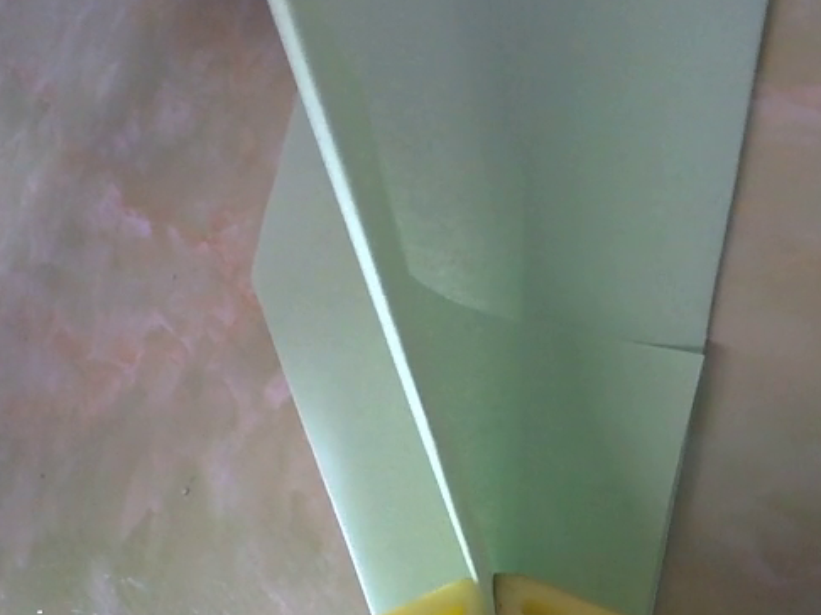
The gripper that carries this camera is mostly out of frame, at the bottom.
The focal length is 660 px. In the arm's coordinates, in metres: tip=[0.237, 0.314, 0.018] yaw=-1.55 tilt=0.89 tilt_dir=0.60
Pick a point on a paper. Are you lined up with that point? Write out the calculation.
Paper: at (527, 112)
Where the gripper would land if lowered vertically: (515, 604)
Gap right in the picture ≈ 0.008 m
Gap up in the picture ≈ 0.079 m
Picture right, in the arm's axes = (cos(yaw), sin(yaw)) = (cos(-1.55), sin(-1.55)) = (0.021, -1.000)
Picture up, in the arm's axes = (-sin(yaw), cos(yaw)) = (1.000, 0.021)
Move = gap right * picture right + gap up * picture up = 0.008 * (0.021, -1.000) + 0.079 * (1.000, 0.021) = (0.079, -0.006) m
New position = tip + move = (0.237, 0.314) + (0.079, -0.006) = (0.316, 0.308) m
Length of the move = sqrt(0.079^2 + (-0.006)^2) = 0.079 m
Lined up (within 0.02 m)? 0.079 >= 0.02, so no
